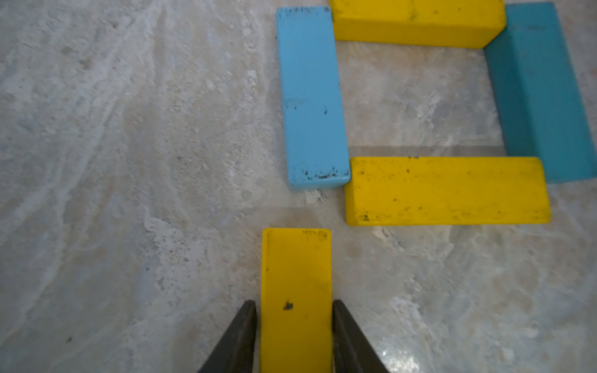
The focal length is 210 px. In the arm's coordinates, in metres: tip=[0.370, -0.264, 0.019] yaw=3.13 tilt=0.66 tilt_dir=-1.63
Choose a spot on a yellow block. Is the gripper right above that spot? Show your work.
Yellow block: pixel (296, 264)
Where the gripper would land: (294, 308)
Error right in the image ≈ 0.001 m
Error up in the image ≈ 0.020 m
Image right, in the arm's axes = (cos(yaw), sin(yaw)) = (cos(3.13), sin(3.13)) = (-1.000, 0.012)
Image up, in the arm's axes = (-sin(yaw), cos(yaw)) = (-0.012, -1.000)
Move = error right × image right + error up × image up = 0.001 × (-1.000, 0.012) + 0.020 × (-0.012, -1.000) = (-0.001, -0.020) m
Target = tip + move = (0.370, -0.264) + (-0.001, -0.020) = (0.369, -0.284) m
Distance to move = √((-0.001)² + (-0.020)²) = 0.02002 m
Lined up (within 0.02 m)? 0.02002 ≥ 0.02, so no
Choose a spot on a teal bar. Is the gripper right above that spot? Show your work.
Teal bar: pixel (543, 97)
Where the gripper would land: (294, 308)
Error right in the image ≈ 0.124 m
Error up in the image ≈ 0.092 m
Image right, in the arm's axes = (cos(yaw), sin(yaw)) = (cos(3.13), sin(3.13)) = (-1.000, 0.012)
Image up, in the arm's axes = (-sin(yaw), cos(yaw)) = (-0.012, -1.000)
Move = error right × image right + error up × image up = 0.124 × (-1.000, 0.012) + 0.092 × (-0.012, -1.000) = (-0.125, -0.091) m
Target = tip + move = (0.370, -0.264) + (-0.125, -0.091) = (0.245, -0.355) m
Distance to move = √((-0.125)² + (-0.091)²) = 0.155 m
Lined up (within 0.02 m)? 0.155 ≥ 0.02, so no
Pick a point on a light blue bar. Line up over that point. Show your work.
Light blue bar: pixel (312, 97)
Where the gripper would land: (294, 308)
Error right in the image ≈ 0.009 m
Error up in the image ≈ 0.091 m
Image right, in the arm's axes = (cos(yaw), sin(yaw)) = (cos(3.13), sin(3.13)) = (-1.000, 0.012)
Image up, in the arm's axes = (-sin(yaw), cos(yaw)) = (-0.012, -1.000)
Move = error right × image right + error up × image up = 0.009 × (-1.000, 0.012) + 0.091 × (-0.012, -1.000) = (-0.010, -0.091) m
Target = tip + move = (0.370, -0.264) + (-0.010, -0.091) = (0.360, -0.355) m
Distance to move = √((-0.010)² + (-0.091)²) = 0.092 m
Already lined up (within 0.02 m)? 0.092 ≥ 0.02, so no
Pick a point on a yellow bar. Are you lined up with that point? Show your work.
Yellow bar: pixel (446, 190)
Where the gripper would land: (294, 308)
Error right in the image ≈ 0.069 m
Error up in the image ≈ 0.049 m
Image right, in the arm's axes = (cos(yaw), sin(yaw)) = (cos(3.13), sin(3.13)) = (-1.000, 0.012)
Image up, in the arm's axes = (-sin(yaw), cos(yaw)) = (-0.012, -1.000)
Move = error right × image right + error up × image up = 0.069 × (-1.000, 0.012) + 0.049 × (-0.012, -1.000) = (-0.070, -0.048) m
Target = tip + move = (0.370, -0.264) + (-0.070, -0.048) = (0.300, -0.312) m
Distance to move = √((-0.070)² + (-0.048)²) = 0.085 m
Lined up (within 0.02 m)? 0.085 ≥ 0.02, so no
